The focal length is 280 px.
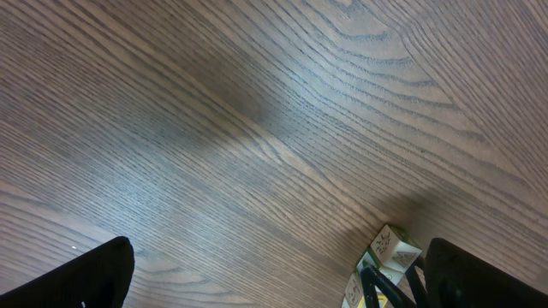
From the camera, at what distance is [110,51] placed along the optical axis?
0.199 metres

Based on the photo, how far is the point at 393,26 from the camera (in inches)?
8.61

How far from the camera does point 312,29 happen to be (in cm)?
21.2

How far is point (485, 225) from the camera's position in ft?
1.012

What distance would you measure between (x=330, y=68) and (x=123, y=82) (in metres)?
0.160

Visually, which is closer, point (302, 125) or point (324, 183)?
point (302, 125)

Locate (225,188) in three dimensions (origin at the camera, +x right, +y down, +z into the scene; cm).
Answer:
(-4.5, 3.1, 25.0)

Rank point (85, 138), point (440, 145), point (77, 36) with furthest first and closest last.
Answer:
point (440, 145)
point (85, 138)
point (77, 36)

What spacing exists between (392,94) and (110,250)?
0.761 ft

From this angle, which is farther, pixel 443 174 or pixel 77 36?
pixel 443 174

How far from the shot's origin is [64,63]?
0.198 m

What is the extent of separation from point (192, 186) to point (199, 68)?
0.331ft

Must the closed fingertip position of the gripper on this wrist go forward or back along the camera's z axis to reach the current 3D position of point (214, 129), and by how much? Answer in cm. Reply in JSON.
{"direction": "forward", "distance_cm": 13.4}

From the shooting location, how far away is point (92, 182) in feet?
0.762

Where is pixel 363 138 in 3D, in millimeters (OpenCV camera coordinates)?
(79, -15, 250)

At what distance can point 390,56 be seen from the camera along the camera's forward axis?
227mm

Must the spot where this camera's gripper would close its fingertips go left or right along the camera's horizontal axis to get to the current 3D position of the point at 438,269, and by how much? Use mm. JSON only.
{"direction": "right", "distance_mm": 49}

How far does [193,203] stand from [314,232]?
4.83 inches

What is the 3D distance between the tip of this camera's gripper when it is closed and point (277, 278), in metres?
0.224

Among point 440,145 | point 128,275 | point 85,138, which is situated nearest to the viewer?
point 128,275

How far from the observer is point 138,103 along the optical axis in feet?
0.704

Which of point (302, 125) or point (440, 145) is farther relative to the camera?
point (440, 145)

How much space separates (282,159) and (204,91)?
0.087 metres

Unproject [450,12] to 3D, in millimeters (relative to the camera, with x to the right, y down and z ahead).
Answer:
(141, -114, 221)

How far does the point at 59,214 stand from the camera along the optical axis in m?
0.239

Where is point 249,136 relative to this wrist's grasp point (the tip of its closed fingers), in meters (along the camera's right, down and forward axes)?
(-0.021, -0.049, 0.140)

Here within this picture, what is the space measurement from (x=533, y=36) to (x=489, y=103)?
0.204 feet
